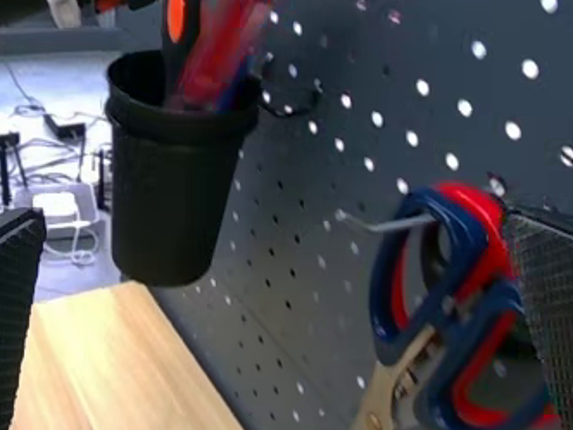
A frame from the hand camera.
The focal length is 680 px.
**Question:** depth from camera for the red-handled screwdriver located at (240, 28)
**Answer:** 0.311 metres

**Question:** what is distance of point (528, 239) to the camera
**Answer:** 0.103 metres

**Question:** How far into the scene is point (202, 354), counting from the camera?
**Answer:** 0.547 metres

